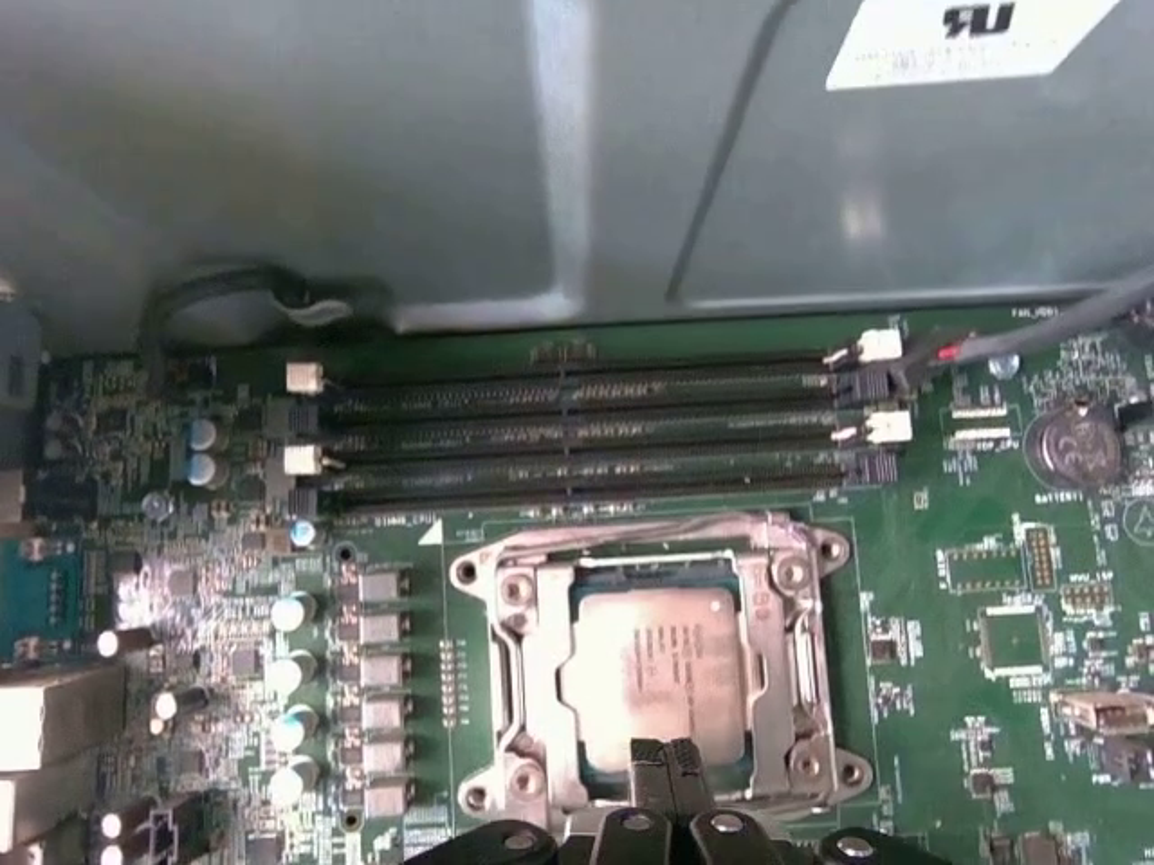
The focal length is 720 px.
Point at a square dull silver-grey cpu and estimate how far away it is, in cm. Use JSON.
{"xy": [622, 640], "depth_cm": 17.4}
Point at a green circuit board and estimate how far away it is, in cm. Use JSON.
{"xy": [996, 590], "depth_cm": 18.4}
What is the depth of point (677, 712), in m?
0.17
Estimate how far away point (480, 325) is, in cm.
19.3
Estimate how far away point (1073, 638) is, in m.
0.18
